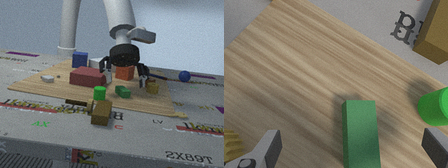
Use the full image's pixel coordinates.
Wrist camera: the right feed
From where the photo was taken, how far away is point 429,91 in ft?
0.490

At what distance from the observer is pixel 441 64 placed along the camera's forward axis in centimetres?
16.3

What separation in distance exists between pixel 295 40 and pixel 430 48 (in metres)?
0.117

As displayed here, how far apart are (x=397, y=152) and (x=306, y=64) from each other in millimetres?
98

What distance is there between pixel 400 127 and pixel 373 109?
3.5 centimetres

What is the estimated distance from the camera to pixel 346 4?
166 mm

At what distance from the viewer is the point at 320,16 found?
0.154m

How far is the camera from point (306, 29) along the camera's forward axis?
14.8 centimetres

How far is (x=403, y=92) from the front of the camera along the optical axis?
0.145 metres

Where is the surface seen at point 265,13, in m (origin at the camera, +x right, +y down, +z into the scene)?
(-0.061, -0.061, 0.146)

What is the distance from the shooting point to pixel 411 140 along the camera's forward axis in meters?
0.134

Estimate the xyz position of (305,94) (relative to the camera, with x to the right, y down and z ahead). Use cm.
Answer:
(-2.4, 0.8, 13.1)

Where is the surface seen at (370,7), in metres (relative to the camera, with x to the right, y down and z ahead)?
(0.035, -0.076, 0.170)

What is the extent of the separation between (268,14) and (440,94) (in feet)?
0.494

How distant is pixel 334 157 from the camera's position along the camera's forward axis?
0.121 meters

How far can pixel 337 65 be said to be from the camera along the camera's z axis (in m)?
0.143

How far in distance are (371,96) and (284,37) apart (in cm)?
8.8
